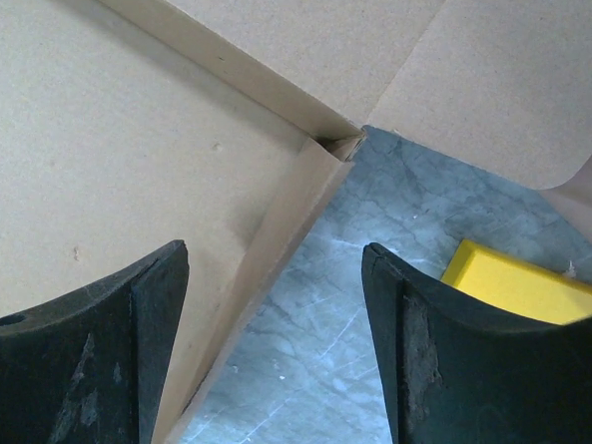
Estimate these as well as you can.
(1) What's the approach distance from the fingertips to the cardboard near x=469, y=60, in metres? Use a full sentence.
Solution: Only counting the approach direction, the cardboard near x=469, y=60 is forward of the fingertip plane by 0.014 m.
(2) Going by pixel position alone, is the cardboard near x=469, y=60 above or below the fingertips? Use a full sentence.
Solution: The cardboard near x=469, y=60 appears above the fingertips in the picture.
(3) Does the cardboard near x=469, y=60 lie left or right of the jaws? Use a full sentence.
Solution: The side of the gripper that the cardboard near x=469, y=60 is on is the right.
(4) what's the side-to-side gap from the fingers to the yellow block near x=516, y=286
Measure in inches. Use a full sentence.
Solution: The side offset from the fingertips to the yellow block near x=516, y=286 works out to 4.2 in right.
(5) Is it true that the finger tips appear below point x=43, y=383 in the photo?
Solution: No.
